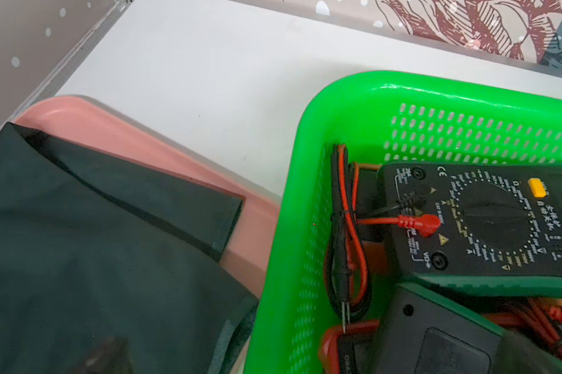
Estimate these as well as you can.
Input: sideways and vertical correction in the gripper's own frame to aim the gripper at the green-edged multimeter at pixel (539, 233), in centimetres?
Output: right: 14.0 and down: 7.1
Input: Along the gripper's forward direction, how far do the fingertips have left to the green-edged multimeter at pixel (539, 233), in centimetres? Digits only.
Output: 12.4
